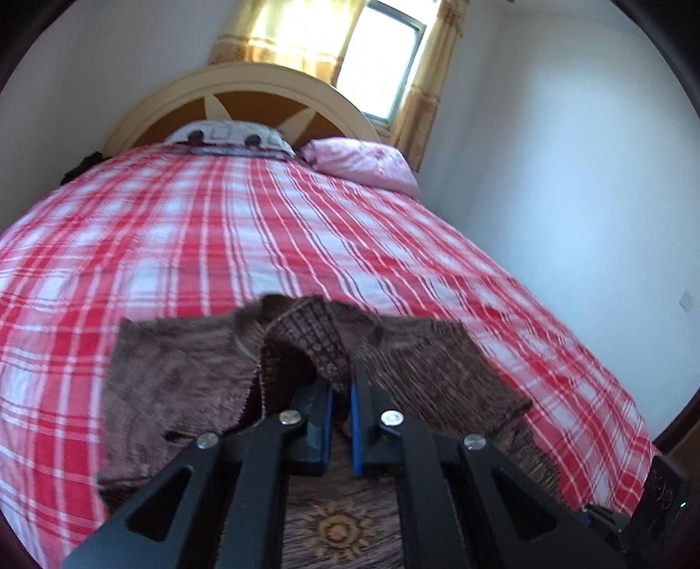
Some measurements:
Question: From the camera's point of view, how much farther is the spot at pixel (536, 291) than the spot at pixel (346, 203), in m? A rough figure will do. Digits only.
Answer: 0.5

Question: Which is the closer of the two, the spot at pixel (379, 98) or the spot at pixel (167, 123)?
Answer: spot at pixel (167, 123)

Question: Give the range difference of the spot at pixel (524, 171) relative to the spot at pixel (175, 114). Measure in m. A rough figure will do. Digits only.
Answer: 0.3

